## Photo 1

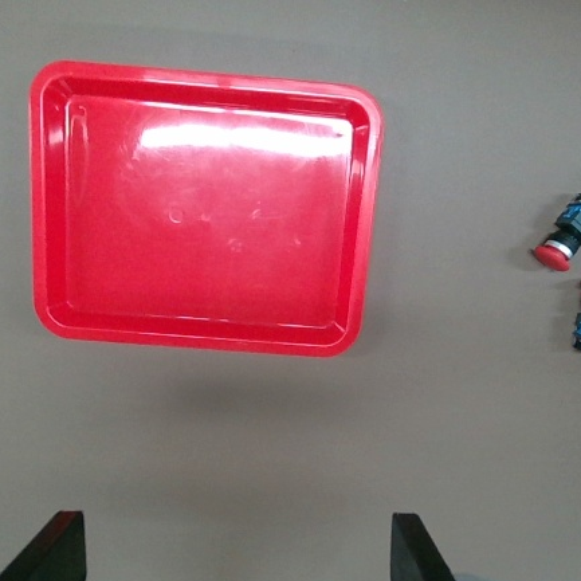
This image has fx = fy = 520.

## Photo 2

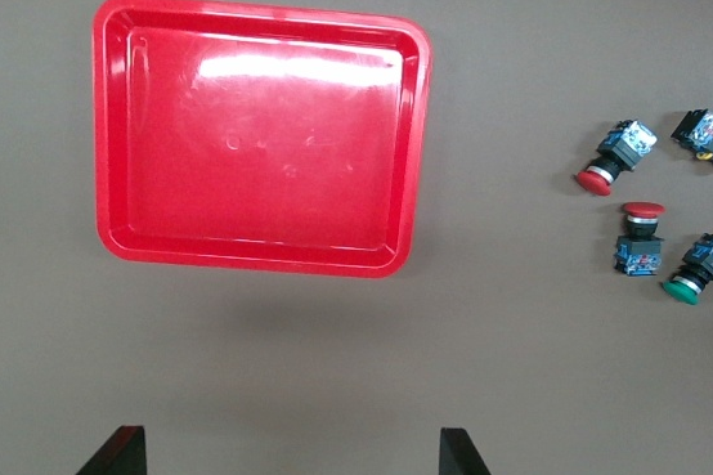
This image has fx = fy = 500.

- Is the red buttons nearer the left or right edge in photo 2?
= right
